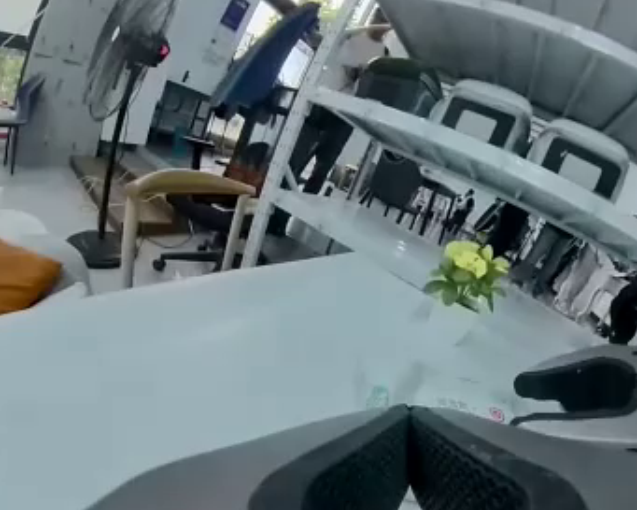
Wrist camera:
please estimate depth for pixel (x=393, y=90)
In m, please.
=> 0.88
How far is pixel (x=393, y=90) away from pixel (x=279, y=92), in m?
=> 0.95
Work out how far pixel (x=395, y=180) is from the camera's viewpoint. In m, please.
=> 2.06
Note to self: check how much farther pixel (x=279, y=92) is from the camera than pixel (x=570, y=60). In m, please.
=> 1.06
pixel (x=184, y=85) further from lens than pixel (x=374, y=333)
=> yes
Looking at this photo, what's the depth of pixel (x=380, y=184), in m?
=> 2.14
